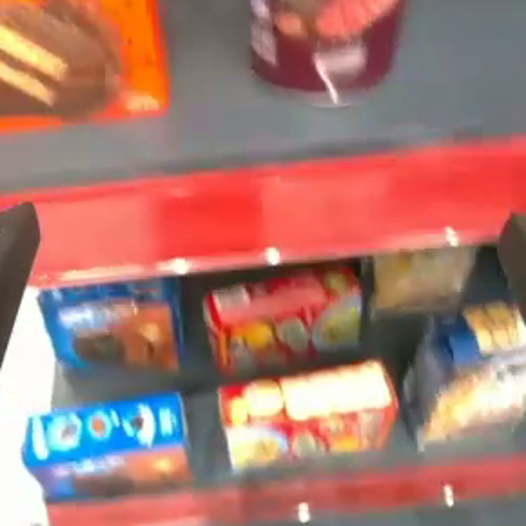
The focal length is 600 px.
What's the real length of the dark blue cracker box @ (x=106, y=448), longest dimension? 13.3 centimetres
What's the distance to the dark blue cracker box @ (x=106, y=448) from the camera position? 47.9 centimetres
